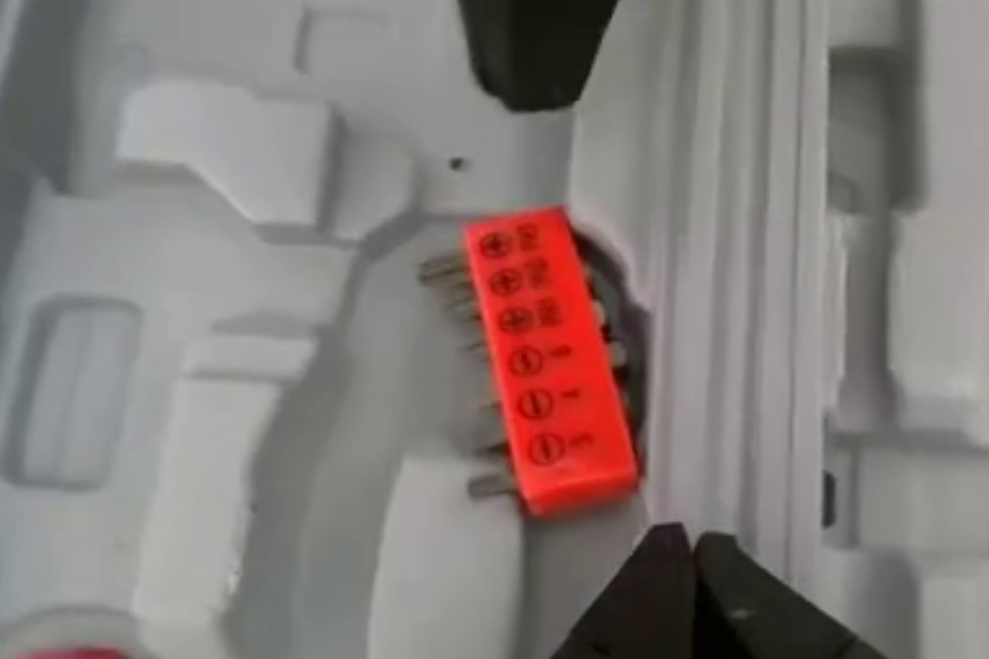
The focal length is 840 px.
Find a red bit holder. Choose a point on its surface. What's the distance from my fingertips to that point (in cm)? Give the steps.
Where the fingertips would meet: at (696, 575), depth ≈ 11.0 cm
Red bit holder: at (574, 461), depth ≈ 12.2 cm
Ahead = object depth - fingertip depth = 12.2 - 11.0 = 1.2 cm
Right of the fingertips ≈ -1.7 cm
Down from the fingertips ≈ -1.4 cm
Straight-line distance = sqrt(ahead^2 + right^2 + down^2) = sqrt(1.2^2 + (-1.7)^2 + (-1.4)^2) = 2.5 cm
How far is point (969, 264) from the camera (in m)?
0.136
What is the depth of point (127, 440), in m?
0.141
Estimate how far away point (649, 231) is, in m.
0.131
